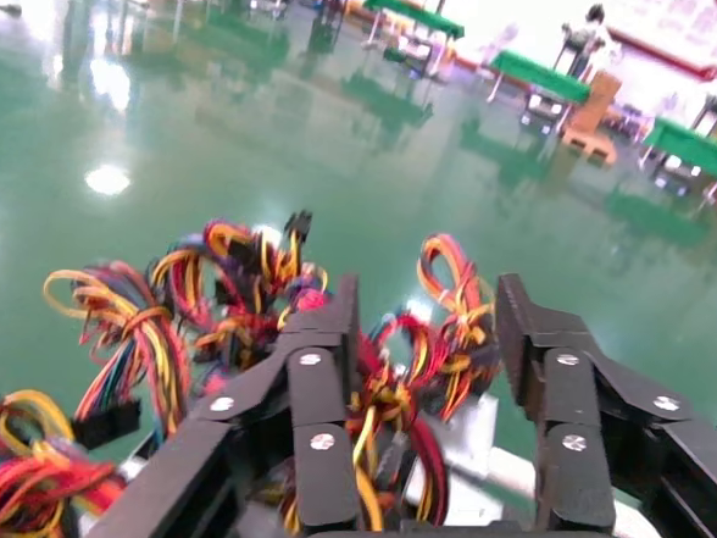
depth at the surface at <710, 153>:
446 cm
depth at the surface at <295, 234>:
33 cm
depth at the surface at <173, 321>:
36 cm
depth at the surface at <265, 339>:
34 cm
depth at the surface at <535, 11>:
507 cm
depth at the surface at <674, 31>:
499 cm
